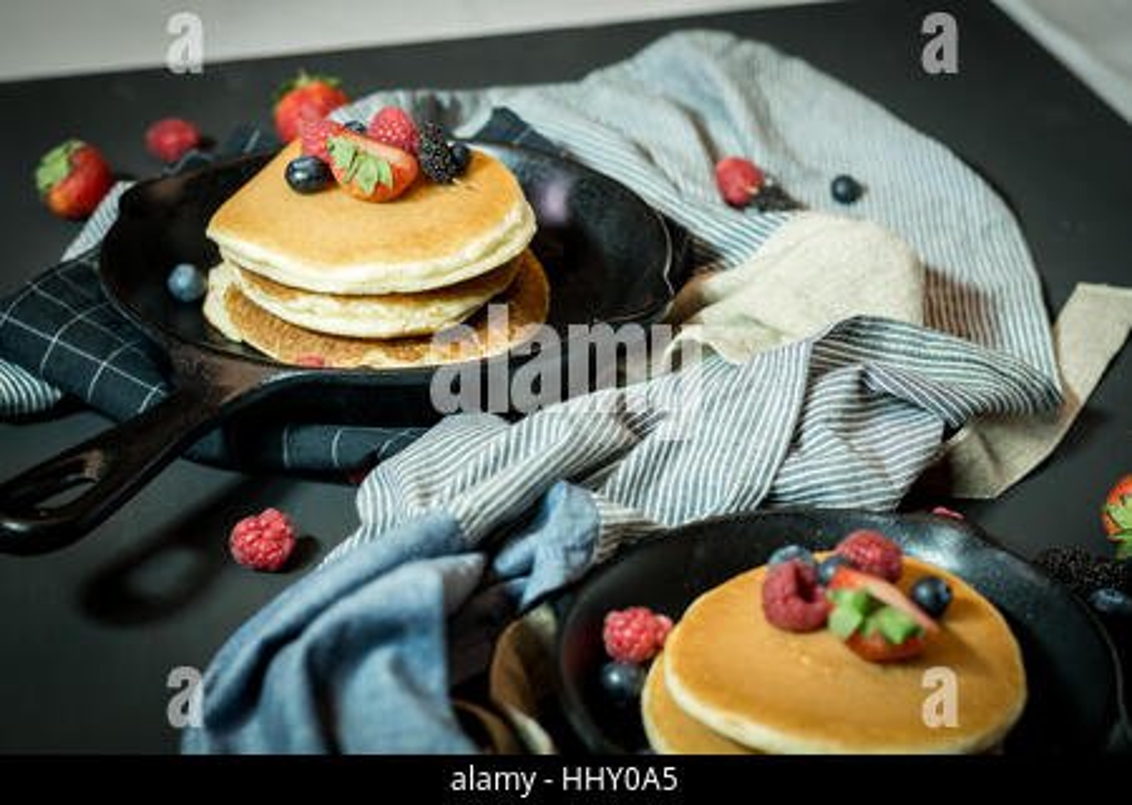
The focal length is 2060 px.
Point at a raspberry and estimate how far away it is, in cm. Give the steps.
Position in the image: (874, 554)
Endpoints: (843, 539), (901, 569)
Size in the image = sqrt((901 - 843)**2 + (569 - 539)**2) = 65 px
True size ~ 2.0 cm
Distance = focal length * true size / size in the image = 2060 * 2.0 / 65 = 63.4 cm
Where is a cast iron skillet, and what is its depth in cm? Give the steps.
Position in the image: (932, 539)
Endpoints: (569, 594), (1108, 640)
Size in the image = sqrt((1108 - 569)**2 + (640 - 594)**2) = 541 px
True size ~ 16.8 cm
Distance = focal length * true size / size in the image = 2060 * 16.8 / 541 = 64.0 cm
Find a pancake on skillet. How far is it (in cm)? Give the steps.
Position in the image: (828, 682)
Endpoints: (652, 682), (1025, 682)
Size in the image = 1025 - 652 = 373 px
True size ~ 10.8 cm
Distance = focal length * true size / size in the image = 2060 * 10.8 / 373 = 59.6 cm
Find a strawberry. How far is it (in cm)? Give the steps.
Position in the image: (876, 617)
Endpoints: (828, 587), (924, 647)
Size in the image = sqrt((924 - 828)**2 + (647 - 587)**2) = 113 px
True size ~ 3.3 cm
Distance = focal length * true size / size in the image = 2060 * 3.3 / 113 = 60.2 cm
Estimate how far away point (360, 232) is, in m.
0.784
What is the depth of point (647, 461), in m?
0.733
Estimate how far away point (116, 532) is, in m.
0.743
